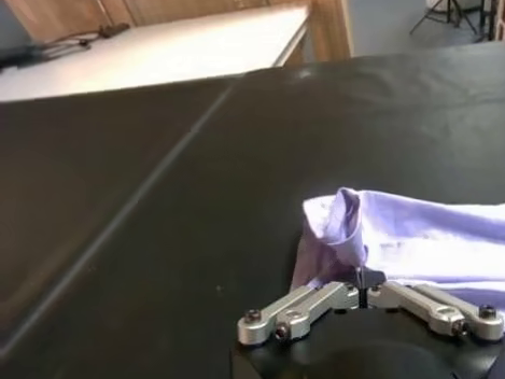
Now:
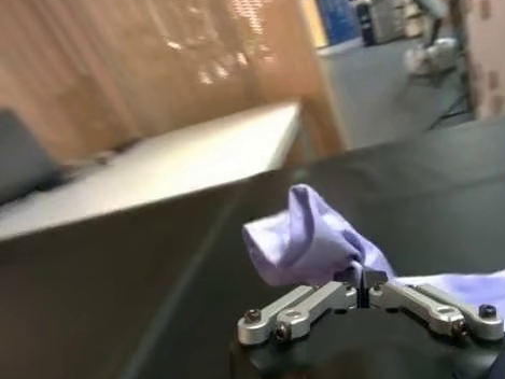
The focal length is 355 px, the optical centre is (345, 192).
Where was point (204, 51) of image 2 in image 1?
out of view
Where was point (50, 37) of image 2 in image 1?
out of view
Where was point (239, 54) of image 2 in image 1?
out of view
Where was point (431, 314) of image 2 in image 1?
on the gripper
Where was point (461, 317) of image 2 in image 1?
on the gripper
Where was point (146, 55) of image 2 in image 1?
out of view
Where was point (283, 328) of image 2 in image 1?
on the gripper
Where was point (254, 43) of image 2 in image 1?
out of view
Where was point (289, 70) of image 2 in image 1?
out of view
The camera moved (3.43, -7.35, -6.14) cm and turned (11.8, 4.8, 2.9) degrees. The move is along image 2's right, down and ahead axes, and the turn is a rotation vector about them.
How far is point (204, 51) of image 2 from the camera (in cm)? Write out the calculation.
In image 1: out of view, so can't triangulate
Depth by eye ≈ 132.0 cm
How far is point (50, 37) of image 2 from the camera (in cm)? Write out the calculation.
In image 1: out of view, so can't triangulate
Depth by eye ≈ 124.1 cm
